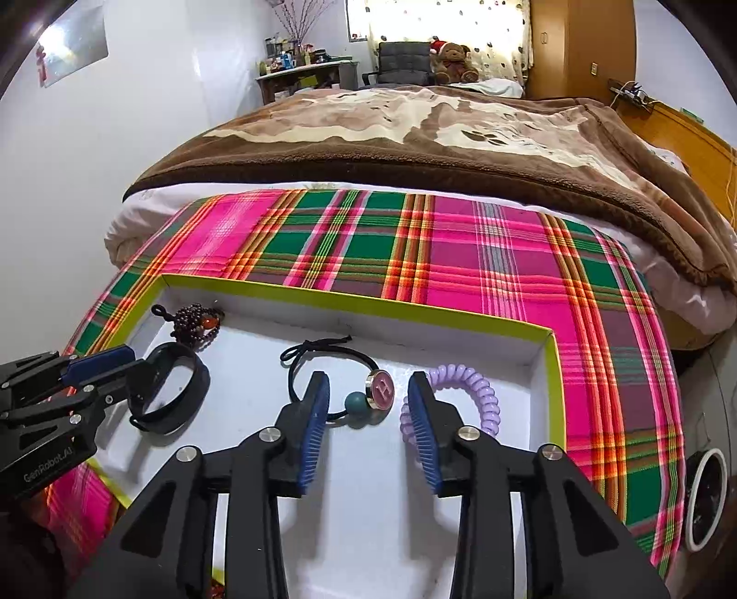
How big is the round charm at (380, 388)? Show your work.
Real size ≈ 2.0 cm
Opposite edges: (380, 369), (380, 409)
Size in pixels = 409 − 369 = 40 px
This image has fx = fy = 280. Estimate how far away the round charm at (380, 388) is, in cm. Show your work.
Depth = focal length × real size ÷ size in pixels = 280 × 2.0 ÷ 40 = 14.0 cm
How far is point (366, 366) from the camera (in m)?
0.157
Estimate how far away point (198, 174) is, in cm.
46.8
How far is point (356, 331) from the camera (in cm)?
16.2
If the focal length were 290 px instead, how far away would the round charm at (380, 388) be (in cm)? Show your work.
Depth = focal length × real size ÷ size in pixels = 290 × 2.0 ÷ 40 = 14.5 cm
